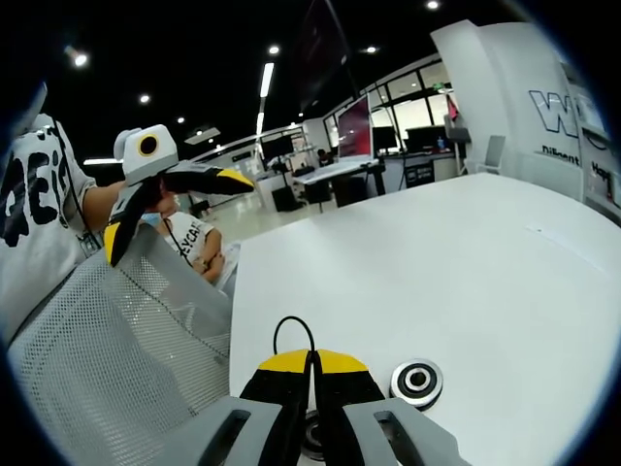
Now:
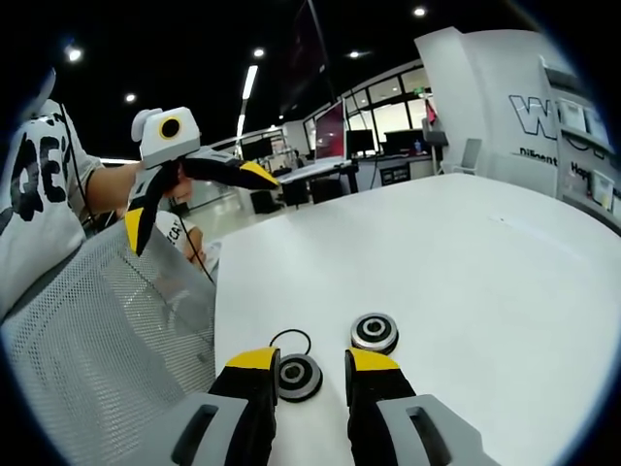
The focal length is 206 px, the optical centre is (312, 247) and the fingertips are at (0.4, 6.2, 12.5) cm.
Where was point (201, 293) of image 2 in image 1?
[210, 305]
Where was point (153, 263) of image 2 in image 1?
[157, 277]
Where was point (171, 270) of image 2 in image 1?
[174, 283]
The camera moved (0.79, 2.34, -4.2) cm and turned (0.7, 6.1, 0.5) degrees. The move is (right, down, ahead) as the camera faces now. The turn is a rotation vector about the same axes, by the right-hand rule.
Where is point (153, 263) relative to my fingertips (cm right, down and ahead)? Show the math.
Same point in image 1: (157, 277)
Lens distortion: too large to triangulate
Depth by eye ~ 23.5 cm
Right of the camera ~ -23.1 cm
Down from the camera ~ 2.4 cm
Offset = (right, down, depth) - fingertips = (-23.1, 2.4, 23.5) - (0.4, 6.2, 12.5) = (-23.5, -3.8, 11.0) cm
Between the fingers? no
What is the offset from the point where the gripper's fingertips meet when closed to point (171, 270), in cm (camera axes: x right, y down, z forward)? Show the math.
Same point in image 1: (174, 283)
Lens distortion: too large to triangulate
Depth by eye ~ 26.3 cm
Right of the camera ~ -21.8 cm
Down from the camera ~ 3.6 cm
Offset = (right, down, depth) - fingertips = (-21.8, 3.6, 26.3) - (0.4, 6.2, 12.5) = (-22.2, -2.6, 13.8) cm
Between the fingers? no
